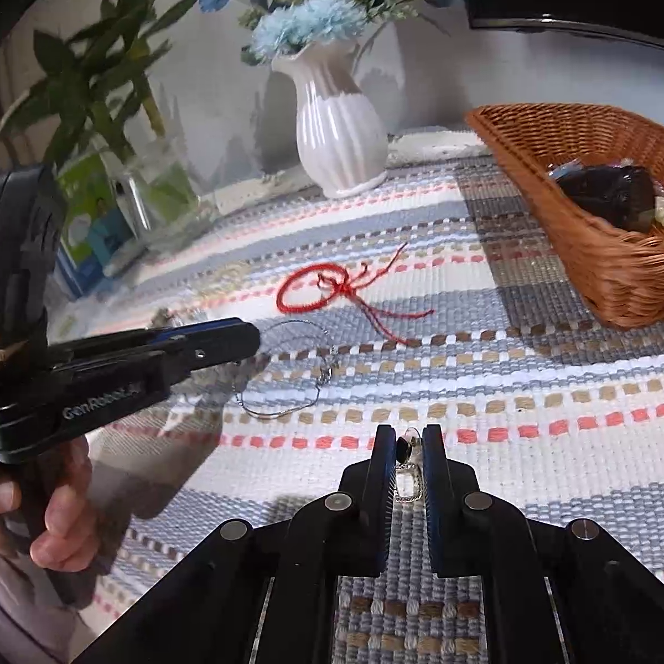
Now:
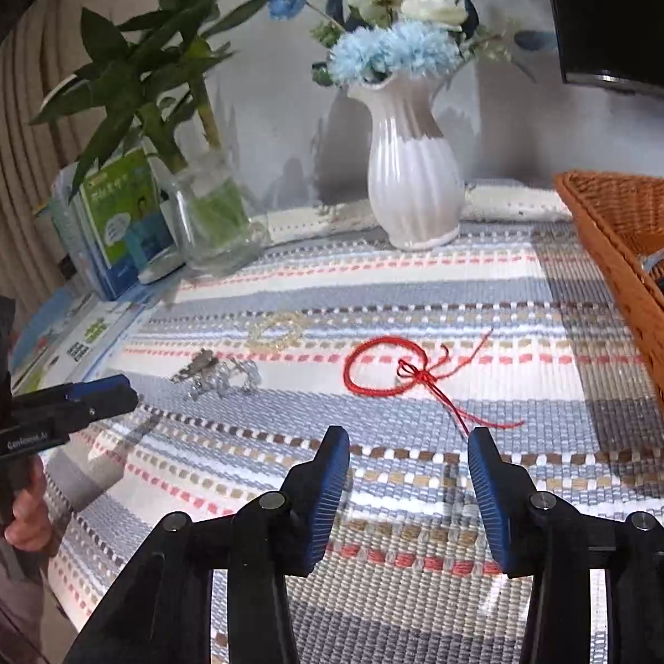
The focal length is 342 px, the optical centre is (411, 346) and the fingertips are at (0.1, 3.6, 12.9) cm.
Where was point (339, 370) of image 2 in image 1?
[273, 298]
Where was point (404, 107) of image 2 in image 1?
[321, 71]
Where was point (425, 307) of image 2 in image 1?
[350, 238]
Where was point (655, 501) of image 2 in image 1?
[576, 368]
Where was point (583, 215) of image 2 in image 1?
[494, 141]
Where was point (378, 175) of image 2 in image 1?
[304, 135]
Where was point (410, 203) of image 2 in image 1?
[334, 154]
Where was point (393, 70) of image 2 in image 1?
[306, 40]
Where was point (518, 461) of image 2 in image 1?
[427, 343]
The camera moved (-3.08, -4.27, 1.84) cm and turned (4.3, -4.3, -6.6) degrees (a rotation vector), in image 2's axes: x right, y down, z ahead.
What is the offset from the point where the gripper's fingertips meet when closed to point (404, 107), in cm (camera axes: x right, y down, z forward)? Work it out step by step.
Same point in image 1: (321, 71)
Lens distortion: too large to triangulate
Depth by eye ≈ 24.0 cm
Right of the camera ≈ -0.6 cm
Down from the camera ≈ -20.4 cm
From the fingertips = (right, down, depth) - fingertips = (-0.6, -20.4, 24.0) - (0.1, 3.6, 12.9) = (-0.7, -24.0, 11.1) cm
Between the fingers? no
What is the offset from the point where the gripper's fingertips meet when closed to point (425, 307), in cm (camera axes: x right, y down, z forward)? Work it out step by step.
Same point in image 1: (350, 238)
Lens distortion: too large to triangulate
Depth by eye ≈ 25.8 cm
Right of the camera = (x - centre x) * depth / focal length = (425 - 411) * 25.8 / 342 = 1.1 cm
Down from the camera = (y - centre y) * depth / focal length = (307 - 346) * 25.8 / 342 = -2.9 cm
From the fingertips = (right, down, depth) - fingertips = (1.1, -2.9, 25.8) - (0.1, 3.6, 12.9) = (1.0, -6.5, 12.9) cm
Between the fingers? no
